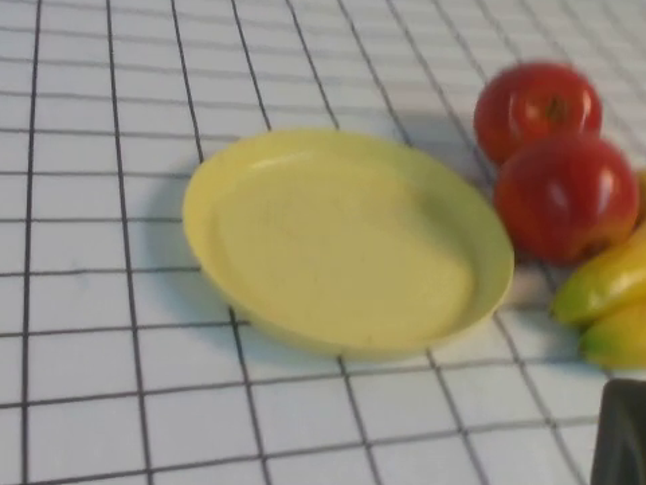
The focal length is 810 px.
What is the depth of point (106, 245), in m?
0.429
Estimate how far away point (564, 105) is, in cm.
51.4
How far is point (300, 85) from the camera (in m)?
0.575
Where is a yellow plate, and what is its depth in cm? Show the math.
Position in the image: (352, 246)
Opposite edges: (184, 222), (512, 267)
Apparent size = √((512 − 184)² + (267 − 222)²) = 331 px
Physical size ≈ 18.3 cm
Depth = focal length × physical size / apparent size = 810 × 18.3 / 331 = 44.8 cm
